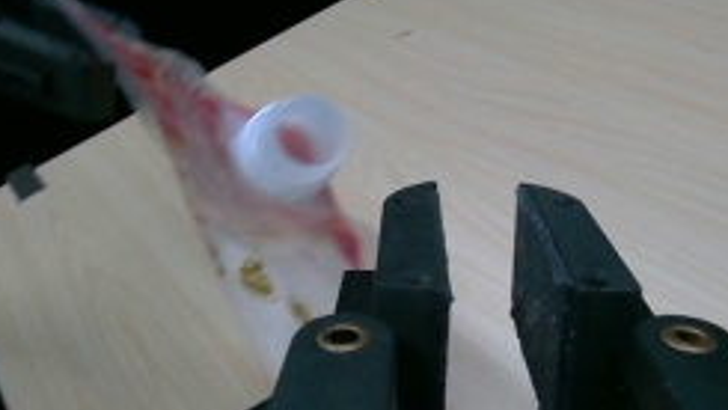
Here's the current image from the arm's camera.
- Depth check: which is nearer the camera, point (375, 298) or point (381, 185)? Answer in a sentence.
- The closer one is point (375, 298).
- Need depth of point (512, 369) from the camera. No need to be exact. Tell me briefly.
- Around 30 cm.
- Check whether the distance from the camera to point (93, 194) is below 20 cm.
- no
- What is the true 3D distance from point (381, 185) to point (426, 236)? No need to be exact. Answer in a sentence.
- My estimate is 33 cm.
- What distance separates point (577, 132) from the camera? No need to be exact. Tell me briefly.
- Around 41 cm.
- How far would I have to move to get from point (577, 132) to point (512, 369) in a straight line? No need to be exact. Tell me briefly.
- Close to 18 cm.
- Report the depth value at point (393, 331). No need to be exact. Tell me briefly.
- Approximately 7 cm.
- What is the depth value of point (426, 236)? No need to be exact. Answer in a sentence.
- Point (426, 236) sits about 9 cm away.
